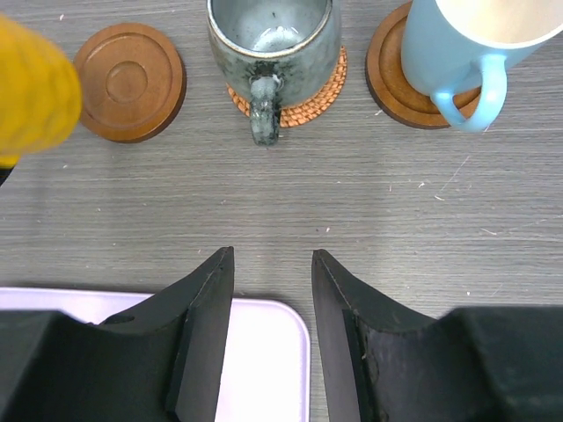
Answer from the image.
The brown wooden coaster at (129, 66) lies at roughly 315 mm from the camera.
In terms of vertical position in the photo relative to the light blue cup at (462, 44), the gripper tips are further down.
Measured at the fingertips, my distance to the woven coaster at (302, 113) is 182 mm.
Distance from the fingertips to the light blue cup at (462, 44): 160 mm.
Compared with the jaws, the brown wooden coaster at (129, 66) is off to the left.
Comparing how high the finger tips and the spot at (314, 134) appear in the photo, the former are lower.
